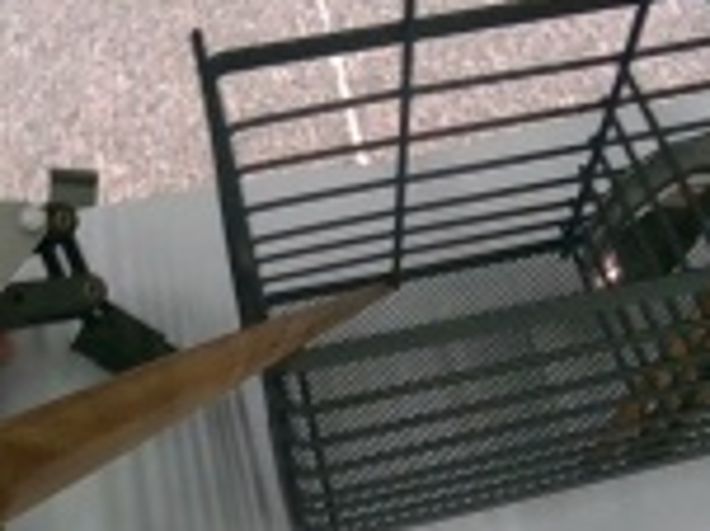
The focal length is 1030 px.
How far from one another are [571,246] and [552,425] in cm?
5.9

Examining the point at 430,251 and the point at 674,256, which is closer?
the point at 674,256

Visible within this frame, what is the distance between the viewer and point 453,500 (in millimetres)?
292

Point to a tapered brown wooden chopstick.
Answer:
(166, 387)

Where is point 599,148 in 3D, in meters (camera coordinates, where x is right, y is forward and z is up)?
(0.067, 0.289, 0.032)

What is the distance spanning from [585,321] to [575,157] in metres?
0.07

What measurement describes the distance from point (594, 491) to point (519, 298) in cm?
7.2

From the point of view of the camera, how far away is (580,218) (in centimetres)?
32.2

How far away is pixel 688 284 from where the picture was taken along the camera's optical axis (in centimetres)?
20.2

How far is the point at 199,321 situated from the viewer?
13.49 inches

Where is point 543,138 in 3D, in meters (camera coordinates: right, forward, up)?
(0.070, 0.393, 0.047)

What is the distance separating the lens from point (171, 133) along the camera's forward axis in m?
1.25

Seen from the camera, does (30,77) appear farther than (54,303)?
Yes

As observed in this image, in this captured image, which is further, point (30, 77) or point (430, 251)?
point (30, 77)

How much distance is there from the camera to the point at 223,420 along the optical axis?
32.4cm

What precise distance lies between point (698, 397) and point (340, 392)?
110 mm

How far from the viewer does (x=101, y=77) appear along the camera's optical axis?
1.30 metres

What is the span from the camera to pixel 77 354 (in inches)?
13.27
